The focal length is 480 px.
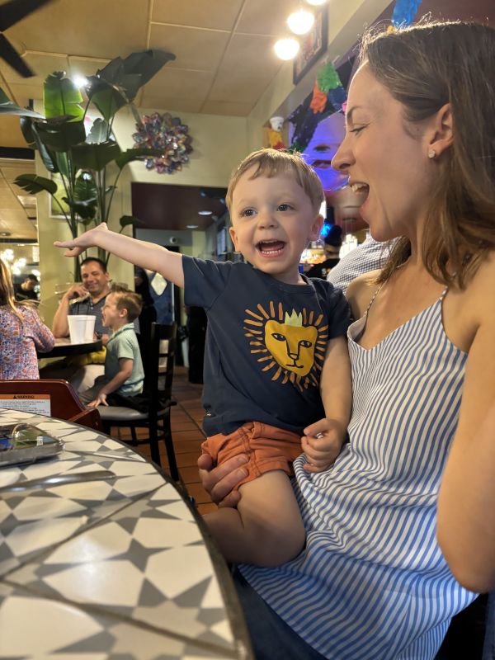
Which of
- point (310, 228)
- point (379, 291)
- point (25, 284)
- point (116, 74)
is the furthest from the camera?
point (25, 284)

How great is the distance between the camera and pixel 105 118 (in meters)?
4.63

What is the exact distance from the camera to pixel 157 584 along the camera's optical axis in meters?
0.33

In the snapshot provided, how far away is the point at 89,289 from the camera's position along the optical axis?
4.23m

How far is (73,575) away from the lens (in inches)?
13.6

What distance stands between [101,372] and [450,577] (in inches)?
122

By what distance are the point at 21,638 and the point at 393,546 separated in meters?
0.54

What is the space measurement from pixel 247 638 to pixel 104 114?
5.05 m

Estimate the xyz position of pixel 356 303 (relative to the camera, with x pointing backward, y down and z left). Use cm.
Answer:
(-121, -7, -28)

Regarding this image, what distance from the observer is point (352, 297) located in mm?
1242

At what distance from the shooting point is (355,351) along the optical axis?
0.95 m

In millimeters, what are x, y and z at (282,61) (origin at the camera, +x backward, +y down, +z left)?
(-4660, -2626, -343)

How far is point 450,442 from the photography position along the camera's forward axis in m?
0.69

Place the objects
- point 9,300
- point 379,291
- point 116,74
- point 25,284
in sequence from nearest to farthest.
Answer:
point 379,291, point 9,300, point 116,74, point 25,284

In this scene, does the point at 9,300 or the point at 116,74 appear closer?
the point at 9,300

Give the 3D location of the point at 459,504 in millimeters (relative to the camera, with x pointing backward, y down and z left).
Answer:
(-523, 192, -232)

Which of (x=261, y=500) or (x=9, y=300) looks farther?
(x=9, y=300)

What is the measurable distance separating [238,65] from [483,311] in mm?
4948

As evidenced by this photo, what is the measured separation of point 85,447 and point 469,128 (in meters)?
0.74

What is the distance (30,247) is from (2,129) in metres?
9.70

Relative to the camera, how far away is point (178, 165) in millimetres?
5961

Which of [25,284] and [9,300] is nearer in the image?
[9,300]

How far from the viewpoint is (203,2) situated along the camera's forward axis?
12.5ft
